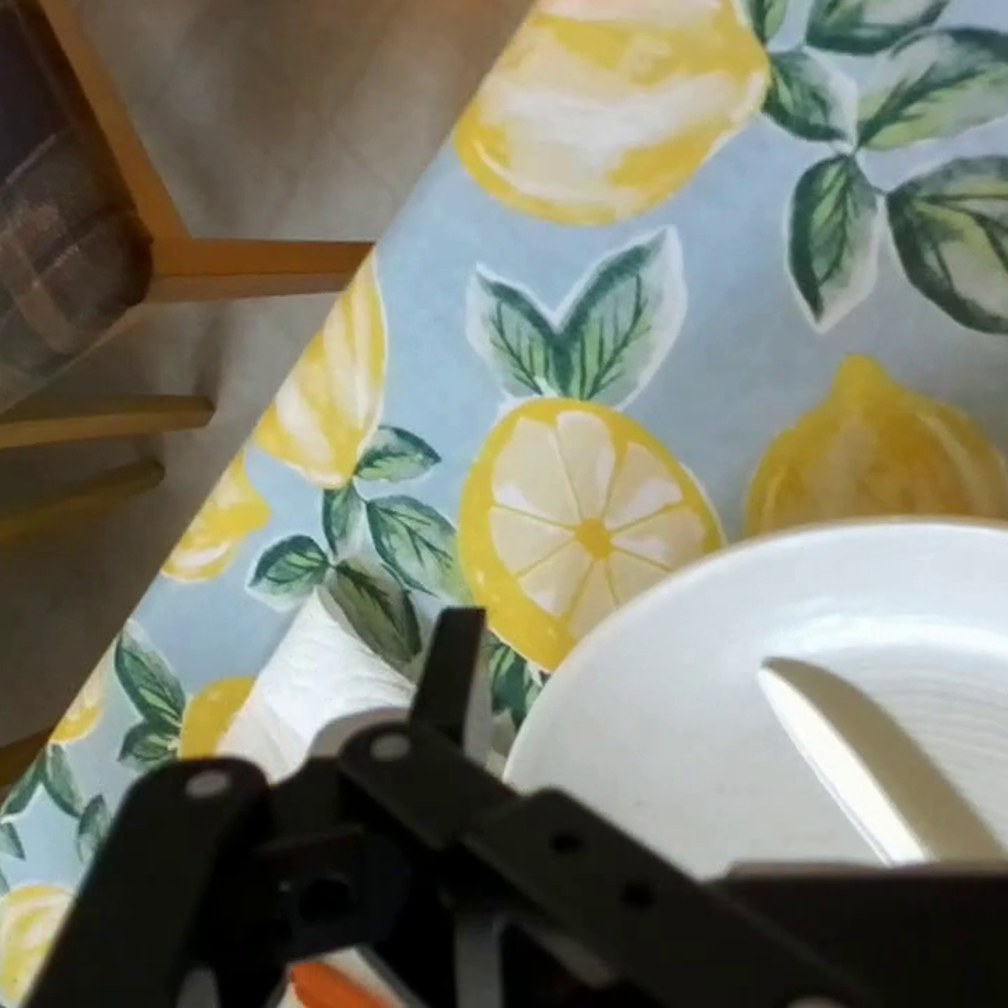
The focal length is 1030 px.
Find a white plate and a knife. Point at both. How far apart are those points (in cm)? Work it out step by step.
White plate: pixel (903, 604), depth ≈ 21.2 cm
Knife: pixel (910, 814), depth ≈ 22.1 cm
Difference across the image ≈ 4.6 cm
Depth difference = 22.1 − 21.2 = 0.9 cm
Straight-line distance = √(difference across the image² + depth difference²) = √(4.6² + 0.9²) = 4.7 cm
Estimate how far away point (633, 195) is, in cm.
24.1
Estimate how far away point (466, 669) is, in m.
0.135
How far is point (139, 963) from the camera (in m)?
0.086
